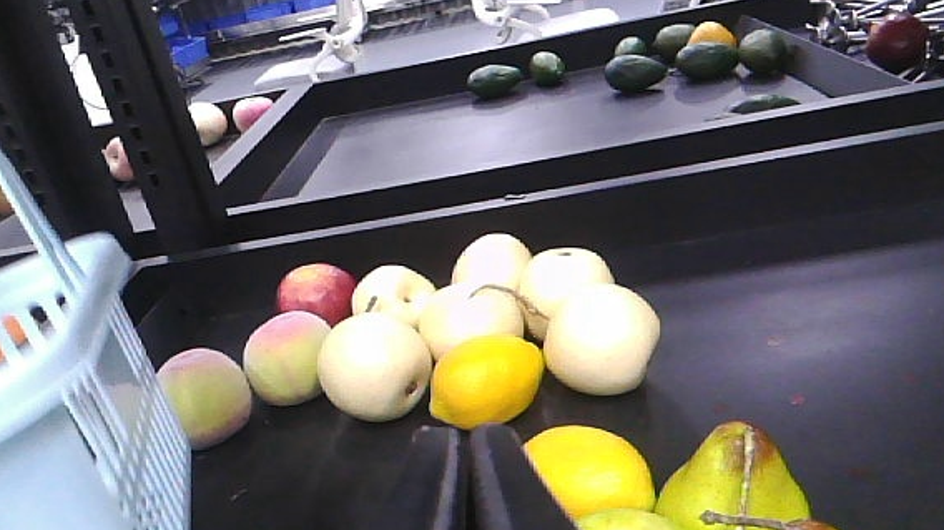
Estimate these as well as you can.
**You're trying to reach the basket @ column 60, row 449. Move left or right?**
Left.

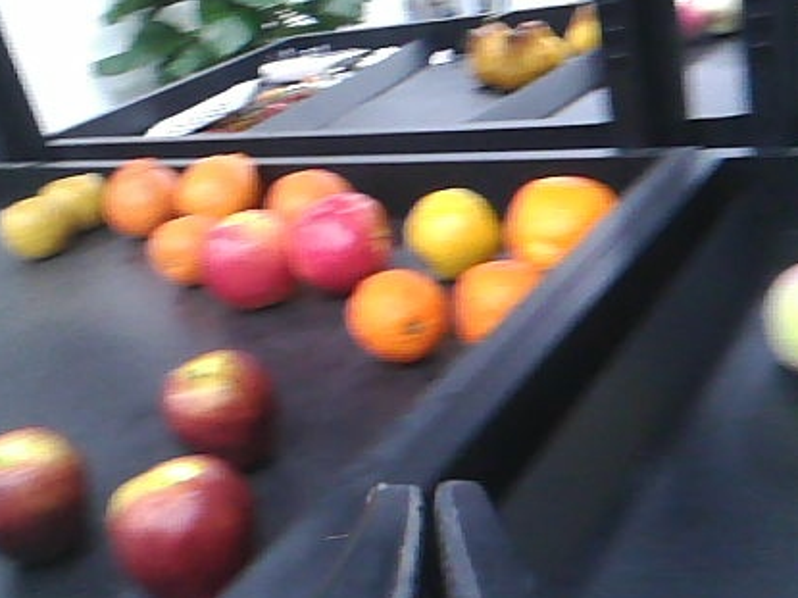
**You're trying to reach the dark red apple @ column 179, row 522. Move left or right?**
Left.

